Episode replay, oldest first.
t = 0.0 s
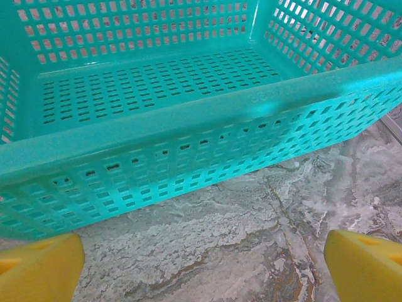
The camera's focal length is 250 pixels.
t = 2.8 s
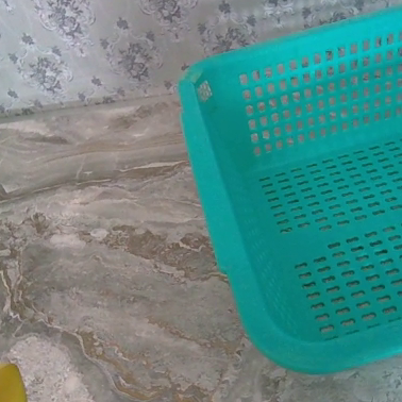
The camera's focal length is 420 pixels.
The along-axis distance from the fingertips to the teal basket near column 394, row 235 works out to 0.218 meters.
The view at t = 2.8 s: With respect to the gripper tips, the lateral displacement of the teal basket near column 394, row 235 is 0.131 meters right.
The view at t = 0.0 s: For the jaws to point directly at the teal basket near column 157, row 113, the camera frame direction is up.
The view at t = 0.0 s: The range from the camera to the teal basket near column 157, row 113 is 0.081 meters.
